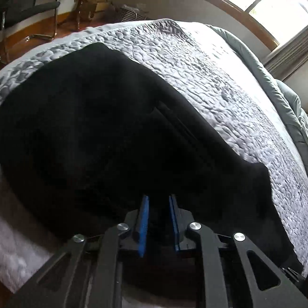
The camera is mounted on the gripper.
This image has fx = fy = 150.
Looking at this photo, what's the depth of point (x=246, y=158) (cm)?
About 23.4 cm.

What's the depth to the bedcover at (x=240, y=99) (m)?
It's 0.362 m away.

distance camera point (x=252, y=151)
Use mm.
Roughly 255 mm.

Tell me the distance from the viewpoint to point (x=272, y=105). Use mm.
698 mm.

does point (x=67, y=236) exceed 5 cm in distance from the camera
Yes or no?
yes

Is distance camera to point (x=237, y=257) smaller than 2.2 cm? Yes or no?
no

